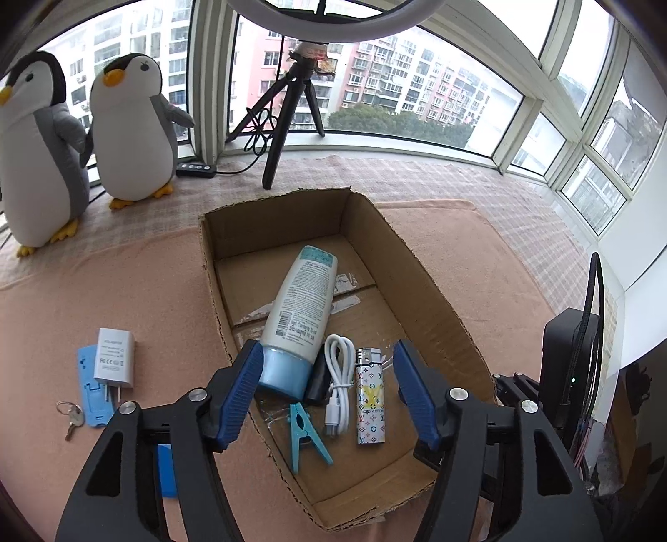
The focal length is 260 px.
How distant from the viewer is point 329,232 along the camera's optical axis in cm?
29.1

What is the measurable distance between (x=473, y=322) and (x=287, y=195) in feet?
0.829

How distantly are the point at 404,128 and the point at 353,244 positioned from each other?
415mm

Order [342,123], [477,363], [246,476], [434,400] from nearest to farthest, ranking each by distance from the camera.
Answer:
[434,400]
[246,476]
[477,363]
[342,123]

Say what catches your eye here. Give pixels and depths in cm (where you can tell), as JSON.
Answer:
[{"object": "teal clothespin", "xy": [295, 439], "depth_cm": 15.0}, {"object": "black tripod", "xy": [291, 113], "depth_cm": 28.7}, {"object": "open cardboard box", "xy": [434, 292], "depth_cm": 20.5}, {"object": "blue cap", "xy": [286, 372], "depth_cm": 16.8}, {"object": "key", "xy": [71, 419]}, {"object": "coiled white cable", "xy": [338, 384]}]

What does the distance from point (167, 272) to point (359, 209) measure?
0.695ft

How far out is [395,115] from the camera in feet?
1.564

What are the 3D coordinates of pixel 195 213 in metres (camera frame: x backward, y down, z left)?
(-0.284, -0.079, 0.167)

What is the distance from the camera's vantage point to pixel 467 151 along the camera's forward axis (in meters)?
0.647

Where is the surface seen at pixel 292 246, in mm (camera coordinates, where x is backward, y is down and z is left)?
(-272, -32, 39)

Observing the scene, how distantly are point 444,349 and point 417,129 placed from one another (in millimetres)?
544

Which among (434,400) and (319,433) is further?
(319,433)

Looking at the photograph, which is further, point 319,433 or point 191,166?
point 191,166

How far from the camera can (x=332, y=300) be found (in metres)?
0.224

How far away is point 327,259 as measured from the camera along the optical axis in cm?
23.8

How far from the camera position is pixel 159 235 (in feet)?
0.816

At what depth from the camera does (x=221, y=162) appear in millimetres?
358

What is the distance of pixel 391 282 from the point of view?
24.7 cm
